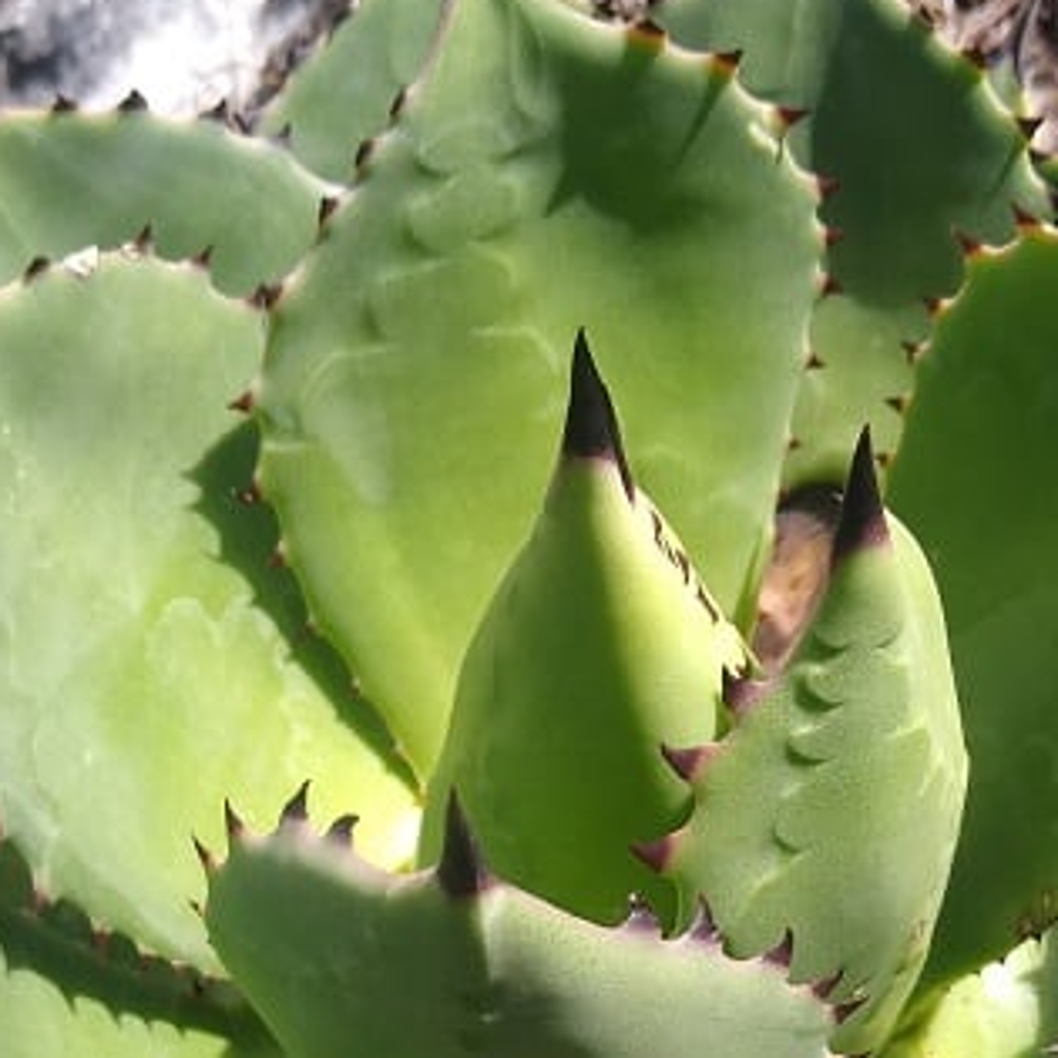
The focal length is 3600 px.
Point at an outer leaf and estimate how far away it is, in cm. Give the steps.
Pixel: (502, 310)
Opposite edges: (361, 673), (670, 48)
Apparent size = sqrt((670 - 361)**2 + (673 - 48)**2) = 697 px
Real size ~ 11.9 cm
Distance from the camera = focal length * real size / apparent size = 3600 * 11.9 / 697 = 61.5 cm
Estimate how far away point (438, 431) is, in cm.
62.1
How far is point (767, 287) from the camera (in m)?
0.619
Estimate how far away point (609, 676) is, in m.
0.542
